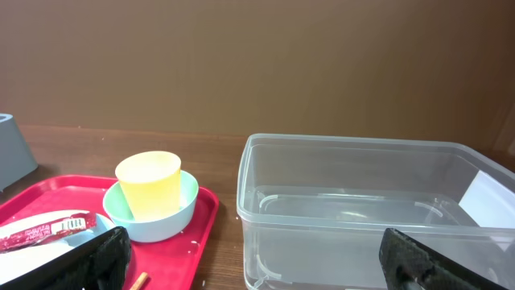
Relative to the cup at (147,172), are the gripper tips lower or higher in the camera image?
Lower
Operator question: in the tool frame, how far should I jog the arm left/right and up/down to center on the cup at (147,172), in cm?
12.8 centimetres left; 8.7 centimetres down
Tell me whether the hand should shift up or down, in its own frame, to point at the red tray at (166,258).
Down
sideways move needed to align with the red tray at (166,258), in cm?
10.3 centimetres left
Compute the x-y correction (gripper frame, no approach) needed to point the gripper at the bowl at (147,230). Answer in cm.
12.5 centimetres left; 14.5 centimetres down
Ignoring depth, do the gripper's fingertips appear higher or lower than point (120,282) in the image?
Higher
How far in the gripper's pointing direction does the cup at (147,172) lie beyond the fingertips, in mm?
193 millimetres
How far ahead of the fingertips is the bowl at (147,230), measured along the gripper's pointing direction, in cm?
15.9 centimetres
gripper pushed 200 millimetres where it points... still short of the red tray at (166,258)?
No
